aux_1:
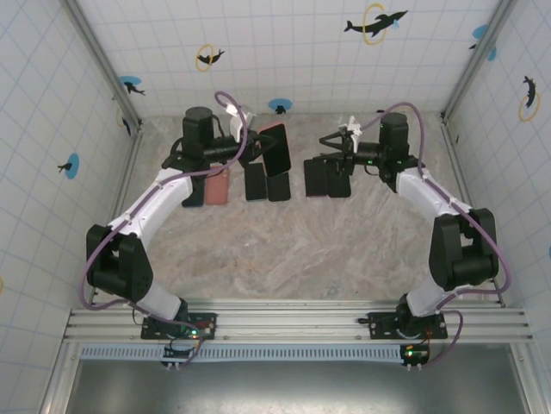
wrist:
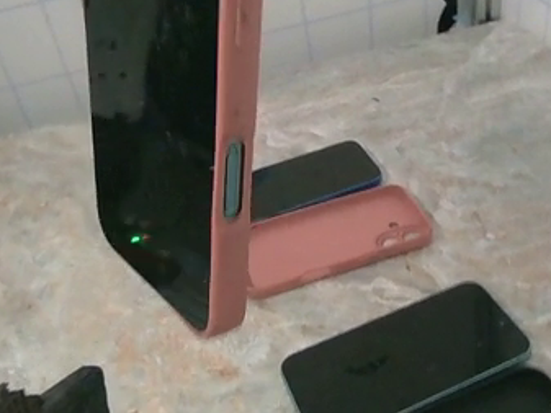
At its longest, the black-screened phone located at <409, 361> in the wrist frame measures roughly 144 millimetres.
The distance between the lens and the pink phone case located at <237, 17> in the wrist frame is 135 millimetres.
